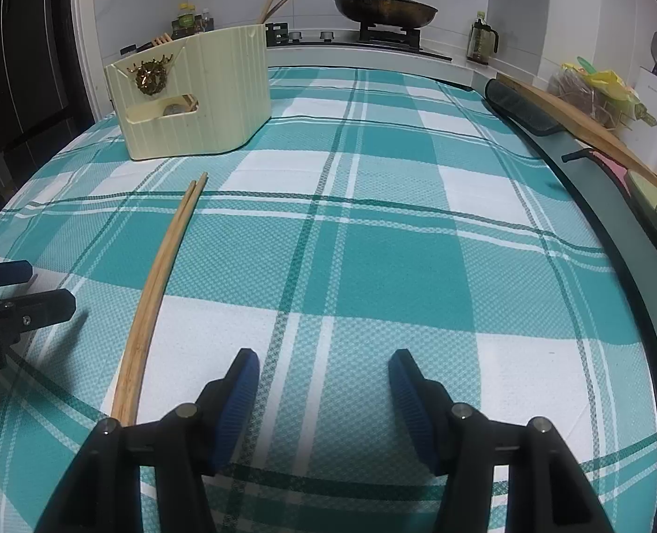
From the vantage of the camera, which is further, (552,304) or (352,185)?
(352,185)

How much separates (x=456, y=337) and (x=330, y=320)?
6.4 cm

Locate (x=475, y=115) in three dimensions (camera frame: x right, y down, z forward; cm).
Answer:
(24.2, -25.1, 38.1)

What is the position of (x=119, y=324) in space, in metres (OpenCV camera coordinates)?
(-0.118, 0.031, 0.128)

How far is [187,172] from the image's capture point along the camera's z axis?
0.23m

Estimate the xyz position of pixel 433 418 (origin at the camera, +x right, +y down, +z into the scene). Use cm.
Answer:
(3.2, 4.5, 7.3)

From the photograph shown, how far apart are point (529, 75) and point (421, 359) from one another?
2.956 ft

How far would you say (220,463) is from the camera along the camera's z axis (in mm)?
63

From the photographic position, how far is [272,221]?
0.604 ft

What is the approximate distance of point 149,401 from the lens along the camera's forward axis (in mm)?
103

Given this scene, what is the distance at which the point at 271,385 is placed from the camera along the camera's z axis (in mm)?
114

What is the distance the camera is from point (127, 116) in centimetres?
22.1

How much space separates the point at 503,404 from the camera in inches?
4.11

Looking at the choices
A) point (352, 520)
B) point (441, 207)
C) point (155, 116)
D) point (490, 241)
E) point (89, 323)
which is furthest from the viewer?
point (155, 116)

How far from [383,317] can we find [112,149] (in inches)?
16.54

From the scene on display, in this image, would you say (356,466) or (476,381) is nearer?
(356,466)

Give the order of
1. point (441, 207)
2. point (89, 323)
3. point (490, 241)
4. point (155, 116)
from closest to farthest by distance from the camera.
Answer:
point (89, 323), point (490, 241), point (441, 207), point (155, 116)

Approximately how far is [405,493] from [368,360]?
0.203 ft

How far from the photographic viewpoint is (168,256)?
0.16 meters

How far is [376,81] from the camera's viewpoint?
0.47 metres

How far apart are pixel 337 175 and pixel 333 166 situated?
15 mm

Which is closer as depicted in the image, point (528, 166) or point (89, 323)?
point (89, 323)

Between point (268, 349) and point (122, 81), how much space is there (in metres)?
0.30
